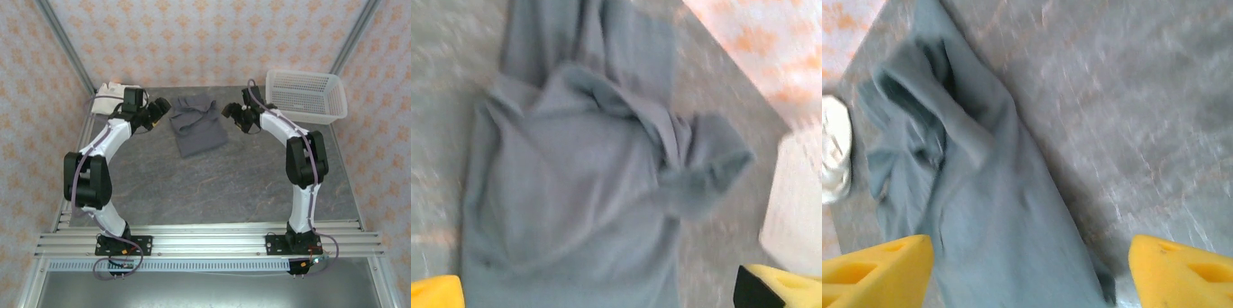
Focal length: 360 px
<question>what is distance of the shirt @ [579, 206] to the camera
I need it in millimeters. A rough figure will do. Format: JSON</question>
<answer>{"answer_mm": 229}</answer>
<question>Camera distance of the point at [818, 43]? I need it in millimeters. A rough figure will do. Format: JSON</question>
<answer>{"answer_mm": 438}</answer>
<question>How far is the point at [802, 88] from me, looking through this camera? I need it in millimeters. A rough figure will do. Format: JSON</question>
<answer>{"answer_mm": 531}</answer>
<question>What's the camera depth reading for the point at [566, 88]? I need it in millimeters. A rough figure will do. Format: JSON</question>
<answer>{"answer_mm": 232}</answer>
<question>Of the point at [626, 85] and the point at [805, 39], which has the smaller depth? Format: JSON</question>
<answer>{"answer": "point at [626, 85]"}</answer>
